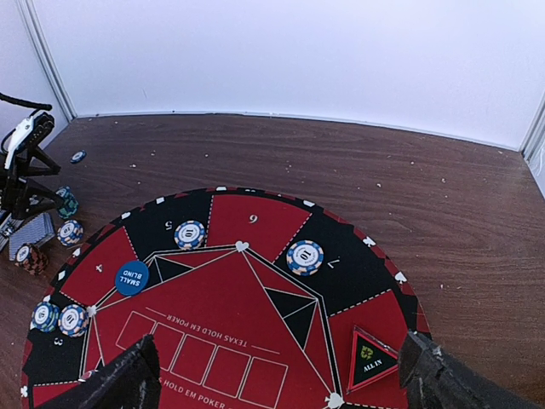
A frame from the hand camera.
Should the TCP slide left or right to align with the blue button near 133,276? Left.
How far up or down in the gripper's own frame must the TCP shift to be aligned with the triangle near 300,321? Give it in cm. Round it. Down by 13 centimetres.
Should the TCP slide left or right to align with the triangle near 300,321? Right.
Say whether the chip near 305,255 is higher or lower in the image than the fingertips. Higher.
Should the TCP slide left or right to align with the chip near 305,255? Right.
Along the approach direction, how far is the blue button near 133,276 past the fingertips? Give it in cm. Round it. 19 centimetres.
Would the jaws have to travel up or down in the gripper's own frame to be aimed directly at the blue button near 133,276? Down.
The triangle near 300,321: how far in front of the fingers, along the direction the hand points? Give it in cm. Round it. 14 centimetres.
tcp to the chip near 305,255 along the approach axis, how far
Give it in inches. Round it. 8 inches.
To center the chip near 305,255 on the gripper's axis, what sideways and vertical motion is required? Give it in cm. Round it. Right by 3 centimetres and down by 9 centimetres.
